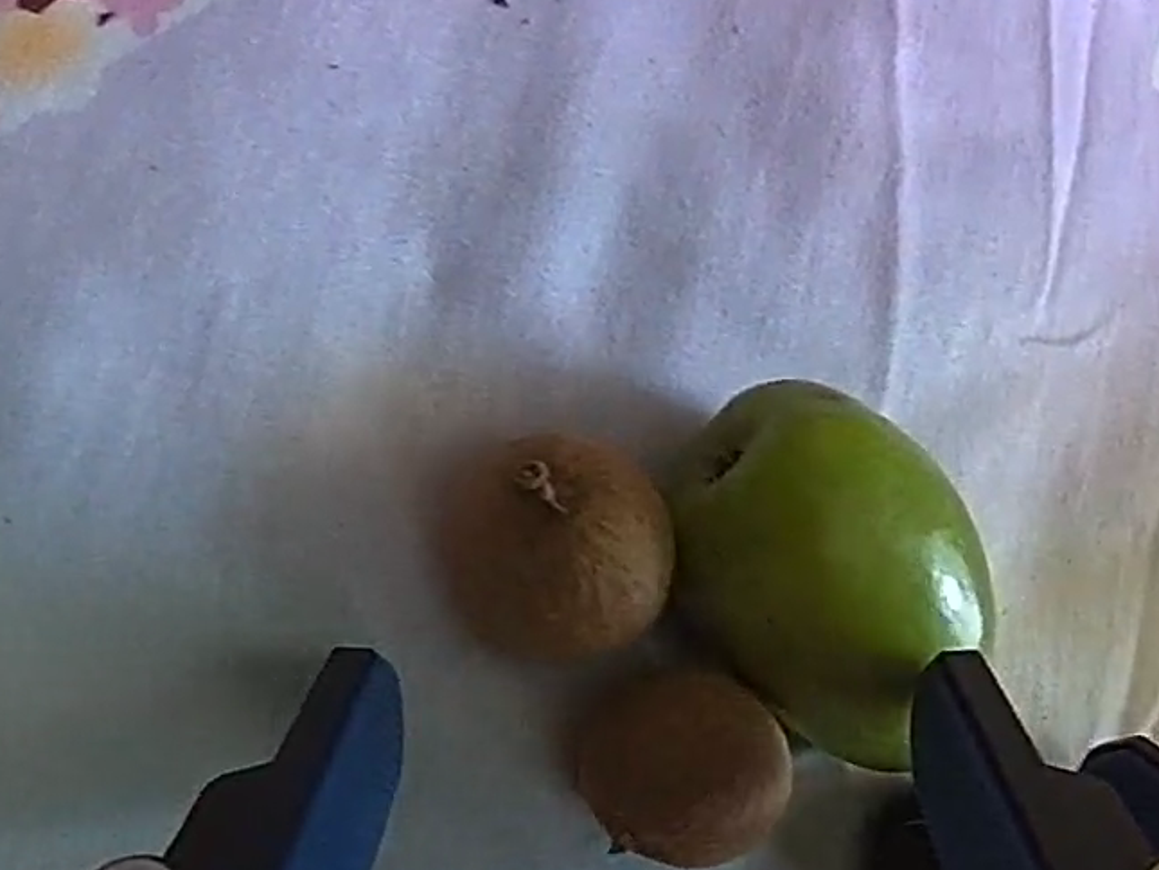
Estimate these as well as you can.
The spot occupied by the green oval fruit at 827,556 is where the small brown fruit at 676,759 needs to end up; what move in the camera's left/right, up/down and forward/back directions gets it there? Give it in cm. Use signs: + is right and up and forward.
(1.6, 2.3, 0.0)
width of the small brown fruit at 676,759 less than 1cm? Write 1 for yes and 0 for no.
0
